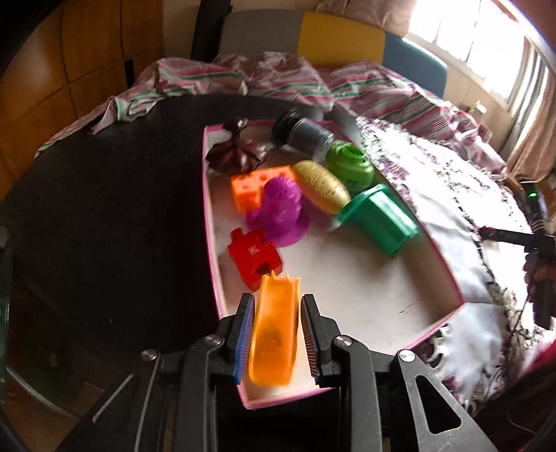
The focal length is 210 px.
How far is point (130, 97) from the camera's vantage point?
38.1 cm

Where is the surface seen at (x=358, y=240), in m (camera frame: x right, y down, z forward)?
(0.076, -0.003, 0.189)

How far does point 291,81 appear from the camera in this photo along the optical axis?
520 mm

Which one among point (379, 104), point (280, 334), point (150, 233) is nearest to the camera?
point (280, 334)

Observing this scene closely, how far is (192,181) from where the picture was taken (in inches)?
8.93

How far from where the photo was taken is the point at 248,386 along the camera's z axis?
0.114 meters

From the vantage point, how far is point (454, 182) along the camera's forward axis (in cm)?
32.3

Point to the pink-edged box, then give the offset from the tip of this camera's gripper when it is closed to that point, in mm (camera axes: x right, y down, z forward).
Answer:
[365, 278], offset (75, -6, 37)

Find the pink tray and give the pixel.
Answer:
[448,315]

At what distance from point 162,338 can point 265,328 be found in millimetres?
85

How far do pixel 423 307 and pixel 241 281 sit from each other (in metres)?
0.161

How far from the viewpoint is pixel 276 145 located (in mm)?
259

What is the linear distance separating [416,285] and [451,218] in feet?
0.571

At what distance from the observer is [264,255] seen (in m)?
0.153

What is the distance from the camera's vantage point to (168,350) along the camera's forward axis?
126 mm

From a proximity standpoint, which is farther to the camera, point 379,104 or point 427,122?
point 379,104

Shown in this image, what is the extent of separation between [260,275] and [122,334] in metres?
0.122

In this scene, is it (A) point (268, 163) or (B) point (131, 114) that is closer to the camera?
(A) point (268, 163)

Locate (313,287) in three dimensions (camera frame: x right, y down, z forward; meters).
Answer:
(0.028, 0.033, 0.160)
